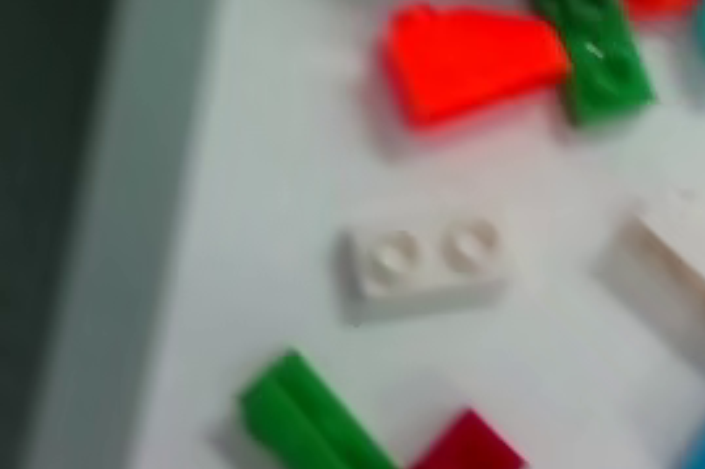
<question>Swinging the camera right or left would put the red block seen at (459,61) closer to the centre of view. Which is it?</question>
<answer>Right</answer>
<question>Scanning the image from left to right, is the red block seen at (459,61) passed before the green block seen at (606,87)?</question>
<answer>Yes</answer>
<question>If the green block seen at (606,87) were shoved to the right across the picture, would it head toward the edge or the middle?</question>
<answer>The edge</answer>
